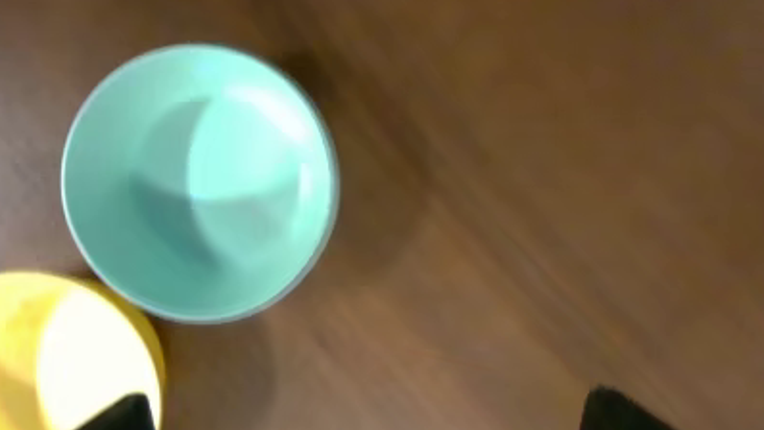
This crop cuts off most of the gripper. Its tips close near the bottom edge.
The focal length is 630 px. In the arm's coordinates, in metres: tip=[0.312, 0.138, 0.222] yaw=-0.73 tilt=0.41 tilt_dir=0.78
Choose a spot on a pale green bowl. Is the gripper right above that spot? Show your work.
Pale green bowl: pixel (202, 183)
Where the gripper would land: (363, 246)
Error right in the image ≈ -0.083 m
Error up in the image ≈ 0.033 m
Image right, in the arm's axes = (cos(yaw), sin(yaw)) = (cos(-0.73), sin(-0.73)) = (0.745, -0.667)
Image up, in the arm's axes = (-sin(yaw), cos(yaw)) = (0.667, 0.745)
Move = error right * image right + error up * image up = -0.083 * (0.745, -0.667) + 0.033 * (0.667, 0.745) = (-0.040, 0.080) m
New position = tip + move = (0.312, 0.138) + (-0.040, 0.080) = (0.272, 0.218) m
Length of the move = sqrt((-0.040)^2 + 0.080^2) = 0.089 m
Lined up (within 0.02 m)? 0.089 >= 0.02, so no
